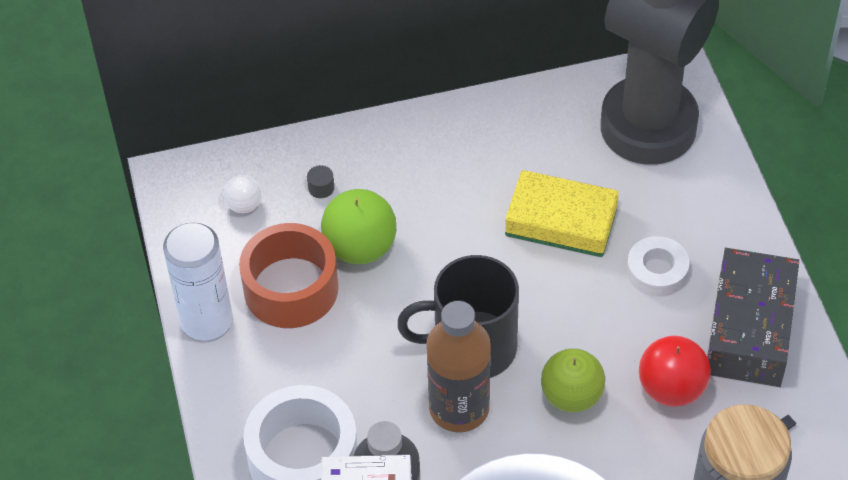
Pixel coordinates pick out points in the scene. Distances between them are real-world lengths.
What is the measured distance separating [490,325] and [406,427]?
0.444 feet

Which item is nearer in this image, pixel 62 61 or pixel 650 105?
pixel 650 105

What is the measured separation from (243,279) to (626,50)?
60.4cm

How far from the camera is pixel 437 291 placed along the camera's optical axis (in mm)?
1769

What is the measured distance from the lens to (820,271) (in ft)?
9.747

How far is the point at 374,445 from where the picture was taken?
1.610 m

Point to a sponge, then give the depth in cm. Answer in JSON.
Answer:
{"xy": [561, 213], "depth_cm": 189.2}

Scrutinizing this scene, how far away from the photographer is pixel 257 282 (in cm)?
188.7

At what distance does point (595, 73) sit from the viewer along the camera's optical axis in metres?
2.043

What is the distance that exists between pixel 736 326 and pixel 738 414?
0.586 feet

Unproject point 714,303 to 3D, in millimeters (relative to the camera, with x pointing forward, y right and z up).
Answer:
(1860, 292, -64)

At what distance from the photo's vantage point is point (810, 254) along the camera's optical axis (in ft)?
9.813

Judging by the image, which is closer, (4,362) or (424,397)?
(424,397)

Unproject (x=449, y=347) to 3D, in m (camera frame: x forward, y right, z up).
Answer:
(1.680, 0.023, -0.097)

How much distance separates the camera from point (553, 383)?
1.754m

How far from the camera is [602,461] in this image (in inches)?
69.14

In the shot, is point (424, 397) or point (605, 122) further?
point (605, 122)

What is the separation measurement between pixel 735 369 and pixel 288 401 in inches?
17.00
